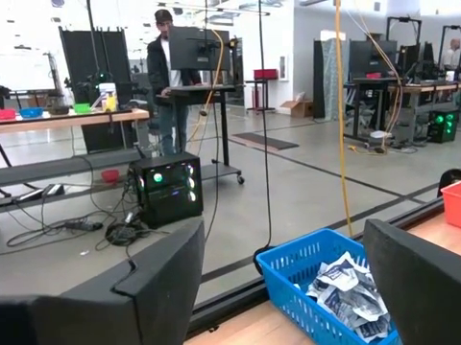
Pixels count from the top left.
- If I want the jaws centered on the blue basket at pixel (x=291, y=262) vertically in the wrist view, how far up or down do I go?
Options: down: 15.7 cm | up: 15.7 cm
- down: 15.7 cm
- How far should the hand move laterally to line up with the blue basket at pixel (x=291, y=262)?
Options: right: 3.1 cm | left: 3.1 cm
- right: 3.1 cm
- Estimate the camera's range to the blue basket at pixel (x=291, y=262).
Options: 17.1 cm | 35.2 cm
- 35.2 cm
